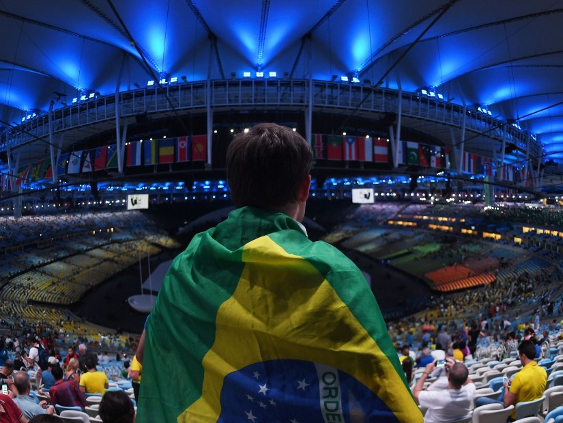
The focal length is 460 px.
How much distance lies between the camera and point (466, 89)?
2817 centimetres

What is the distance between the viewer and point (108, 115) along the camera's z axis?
2432 cm

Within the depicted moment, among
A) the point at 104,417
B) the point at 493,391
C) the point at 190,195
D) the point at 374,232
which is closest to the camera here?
the point at 104,417

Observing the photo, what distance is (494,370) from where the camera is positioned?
7.35 metres

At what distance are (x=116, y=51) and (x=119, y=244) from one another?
61.9ft

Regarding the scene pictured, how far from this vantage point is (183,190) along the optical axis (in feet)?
120

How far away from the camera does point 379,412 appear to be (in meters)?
0.91

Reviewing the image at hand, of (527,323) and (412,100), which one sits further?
(412,100)

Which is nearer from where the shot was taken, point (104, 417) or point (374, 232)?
point (104, 417)

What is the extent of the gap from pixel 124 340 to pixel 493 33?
21.4m

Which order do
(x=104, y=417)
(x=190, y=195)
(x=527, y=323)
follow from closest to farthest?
(x=104, y=417) < (x=527, y=323) < (x=190, y=195)

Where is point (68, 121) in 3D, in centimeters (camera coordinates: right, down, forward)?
(-1181, -495, 2519)

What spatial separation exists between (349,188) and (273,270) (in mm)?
37002

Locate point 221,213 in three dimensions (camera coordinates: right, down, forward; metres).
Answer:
(-4.81, 0.16, 36.53)

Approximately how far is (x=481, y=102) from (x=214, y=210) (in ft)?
68.7

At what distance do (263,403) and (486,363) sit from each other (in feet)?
30.8

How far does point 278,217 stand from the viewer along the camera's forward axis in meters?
1.12

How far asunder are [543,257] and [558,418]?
32.4 metres

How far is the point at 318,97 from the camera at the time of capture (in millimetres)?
23450

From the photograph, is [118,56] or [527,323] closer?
[527,323]

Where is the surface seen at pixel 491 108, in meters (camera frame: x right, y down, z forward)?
(13.97, -6.88, 30.92)

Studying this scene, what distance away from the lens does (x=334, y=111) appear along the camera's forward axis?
24829 millimetres

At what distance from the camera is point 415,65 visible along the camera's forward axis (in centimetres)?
2509
